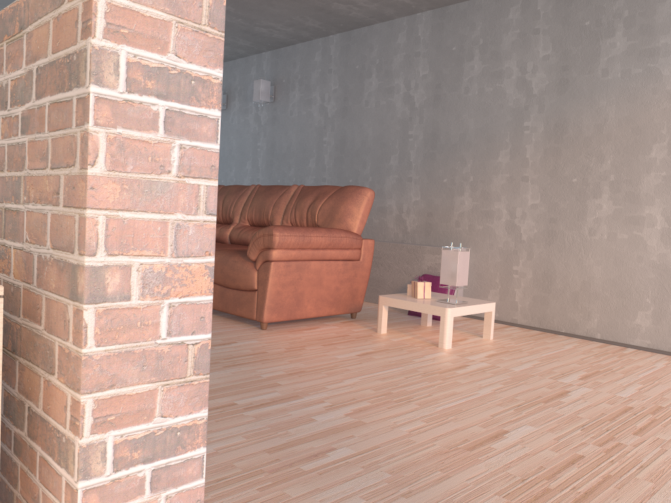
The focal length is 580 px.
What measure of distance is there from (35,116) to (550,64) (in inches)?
154

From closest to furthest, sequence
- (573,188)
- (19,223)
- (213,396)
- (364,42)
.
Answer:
(19,223) → (213,396) → (573,188) → (364,42)

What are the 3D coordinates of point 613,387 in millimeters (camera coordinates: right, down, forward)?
(1310, 642, 2743)

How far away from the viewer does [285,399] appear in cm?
230

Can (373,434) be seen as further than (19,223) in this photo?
Yes

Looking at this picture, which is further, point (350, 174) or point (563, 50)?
point (350, 174)

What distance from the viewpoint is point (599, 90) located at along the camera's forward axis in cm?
384

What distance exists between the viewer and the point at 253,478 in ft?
5.25

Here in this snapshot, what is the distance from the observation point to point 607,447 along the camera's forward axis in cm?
198

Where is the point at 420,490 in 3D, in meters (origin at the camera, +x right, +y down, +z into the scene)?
(0.23, 0.65, 1.59)

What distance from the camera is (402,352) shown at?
3214 mm

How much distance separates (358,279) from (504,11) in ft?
7.48

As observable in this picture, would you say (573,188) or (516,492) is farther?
(573,188)

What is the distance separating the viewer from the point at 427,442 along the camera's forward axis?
6.34 feet

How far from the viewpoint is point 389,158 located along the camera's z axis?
16.8ft

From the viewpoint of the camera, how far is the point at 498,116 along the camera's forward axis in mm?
4365

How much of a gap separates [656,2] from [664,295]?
71.4 inches

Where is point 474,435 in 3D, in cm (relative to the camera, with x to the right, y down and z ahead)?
(48, 64, 202)

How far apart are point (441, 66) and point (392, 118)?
0.61 metres

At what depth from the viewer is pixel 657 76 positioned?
3.60 metres

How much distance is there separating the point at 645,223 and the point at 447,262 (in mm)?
1288

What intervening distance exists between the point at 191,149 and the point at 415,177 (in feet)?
13.7

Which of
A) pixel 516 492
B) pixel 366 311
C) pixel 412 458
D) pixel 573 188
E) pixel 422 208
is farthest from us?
pixel 422 208
